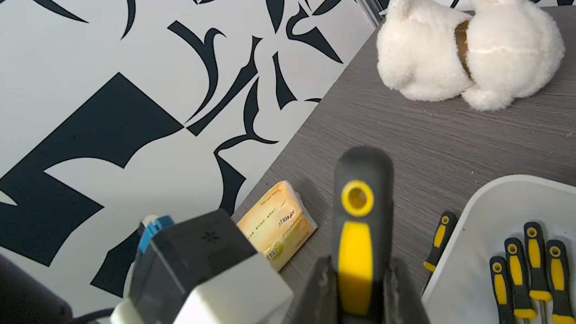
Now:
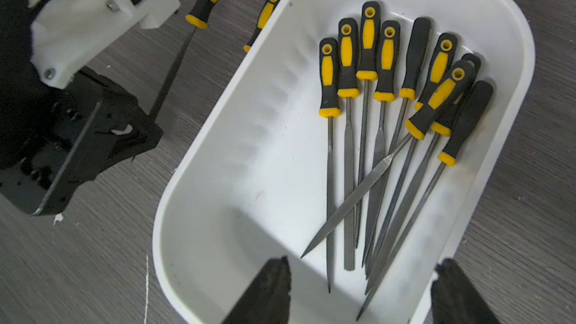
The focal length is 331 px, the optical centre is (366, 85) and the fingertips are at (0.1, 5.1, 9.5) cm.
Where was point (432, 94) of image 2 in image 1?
out of view
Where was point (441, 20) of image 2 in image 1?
out of view
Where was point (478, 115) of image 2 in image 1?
out of view
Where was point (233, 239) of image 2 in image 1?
out of view
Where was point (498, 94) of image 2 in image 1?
out of view
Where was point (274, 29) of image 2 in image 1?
[452, 252]
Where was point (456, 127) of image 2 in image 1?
out of view
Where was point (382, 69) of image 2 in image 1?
[555, 290]
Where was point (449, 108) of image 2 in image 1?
out of view
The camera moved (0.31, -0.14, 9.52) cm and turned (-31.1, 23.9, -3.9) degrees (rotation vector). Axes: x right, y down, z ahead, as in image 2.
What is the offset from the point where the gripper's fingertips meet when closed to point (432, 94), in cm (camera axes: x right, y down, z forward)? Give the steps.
Same point in image 1: out of view, so can't triangulate
Estimated depth ≈ 24.1 cm
Right of the camera = (x - centre x) × depth / focal length = (432 - 366) × 24.1 / 331 = 4.8 cm
Down from the camera = (y - centre y) × depth / focal length = (94 - 85) × 24.1 / 331 = 0.7 cm
From the fingertips = (right, down, depth) - fingertips = (4.8, 0.7, 24.1) - (0.1, 5.1, 9.5) = (4.7, -4.4, 14.6) cm
Would closing now pinch that exact spot? no
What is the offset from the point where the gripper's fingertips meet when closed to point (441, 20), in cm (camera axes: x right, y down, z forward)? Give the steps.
Same point in image 1: out of view, so can't triangulate
Estimated depth ≈ 25.4 cm
Right of the camera ≈ 5.8 cm
Down from the camera ≈ -4.7 cm
From the fingertips = (right, down, depth) - fingertips = (5.8, -4.7, 25.4) - (0.1, 5.1, 9.5) = (5.7, -9.8, 15.9) cm
Would closing now pinch that exact spot? no
